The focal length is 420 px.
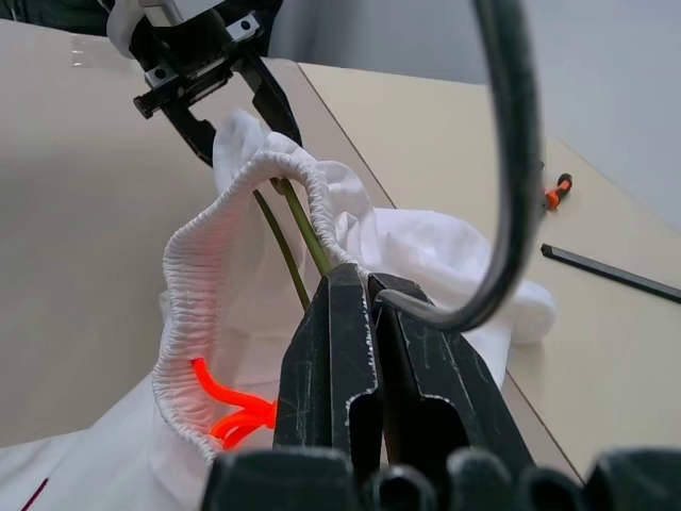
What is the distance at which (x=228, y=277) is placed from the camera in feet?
0.45

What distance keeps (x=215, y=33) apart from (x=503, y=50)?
0.23m

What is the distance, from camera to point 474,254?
314 millimetres

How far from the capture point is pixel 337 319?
6.9cm

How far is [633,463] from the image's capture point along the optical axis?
4.5 cm

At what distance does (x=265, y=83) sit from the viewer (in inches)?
10.09

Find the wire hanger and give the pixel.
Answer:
(300, 228)

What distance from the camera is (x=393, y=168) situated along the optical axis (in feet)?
1.59

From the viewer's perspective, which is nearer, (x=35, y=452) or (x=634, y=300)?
(x=35, y=452)

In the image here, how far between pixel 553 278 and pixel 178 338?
380 millimetres

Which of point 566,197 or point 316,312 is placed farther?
point 566,197

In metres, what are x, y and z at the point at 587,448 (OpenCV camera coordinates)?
(0.161, 0.126, 0.266)

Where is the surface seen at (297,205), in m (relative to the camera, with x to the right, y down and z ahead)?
(-0.010, -0.012, 0.114)

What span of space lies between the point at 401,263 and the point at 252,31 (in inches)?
6.64

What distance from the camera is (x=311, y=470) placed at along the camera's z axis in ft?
0.15

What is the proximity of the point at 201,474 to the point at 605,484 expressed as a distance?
0.489ft

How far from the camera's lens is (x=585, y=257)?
45.4cm

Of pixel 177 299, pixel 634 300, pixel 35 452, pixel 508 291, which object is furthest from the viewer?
pixel 634 300
